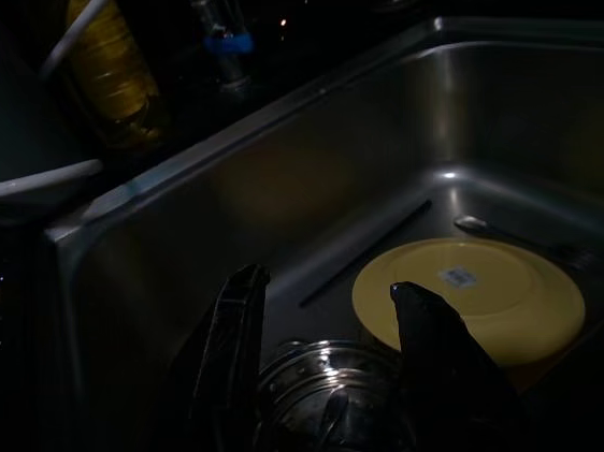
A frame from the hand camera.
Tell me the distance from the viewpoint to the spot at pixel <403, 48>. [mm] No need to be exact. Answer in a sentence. Seen from the camera, the spot at pixel <403, 48> lies at a depth of 500 mm.
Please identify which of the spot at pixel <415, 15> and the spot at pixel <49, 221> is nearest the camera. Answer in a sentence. Comparing how far the spot at pixel <415, 15> and the spot at pixel <49, 221> are from the camera, the nearer is the spot at pixel <49, 221>.
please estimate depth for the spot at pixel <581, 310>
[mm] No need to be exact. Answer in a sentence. The spot at pixel <581, 310> sits 376 mm from the camera.
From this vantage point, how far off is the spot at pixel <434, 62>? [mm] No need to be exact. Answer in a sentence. The depth of the spot at pixel <434, 62> is 490 mm.
